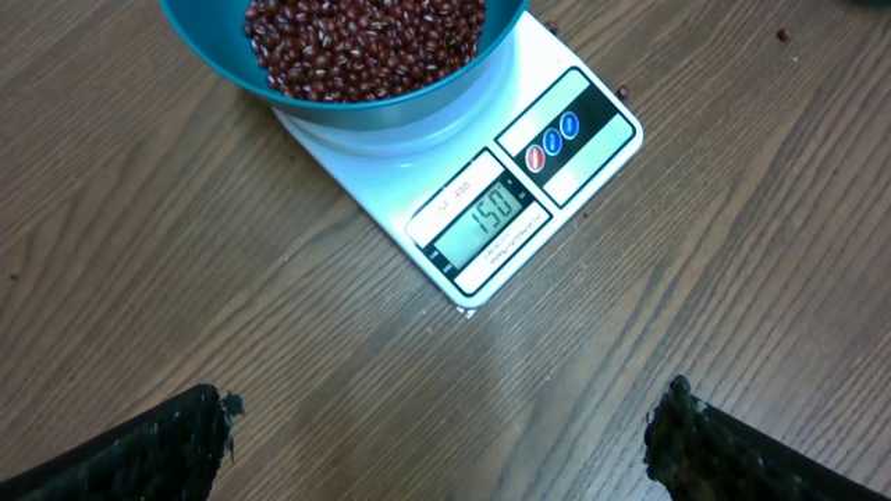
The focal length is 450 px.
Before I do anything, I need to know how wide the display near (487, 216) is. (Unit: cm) 2.0 cm.
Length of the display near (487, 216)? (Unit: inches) 2.1 in.
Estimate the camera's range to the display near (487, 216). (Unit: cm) 25.5 cm.
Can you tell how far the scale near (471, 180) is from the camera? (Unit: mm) 255 mm.
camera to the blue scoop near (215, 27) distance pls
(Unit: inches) 8.2 in.
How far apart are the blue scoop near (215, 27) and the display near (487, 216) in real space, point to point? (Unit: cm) 16.3 cm.
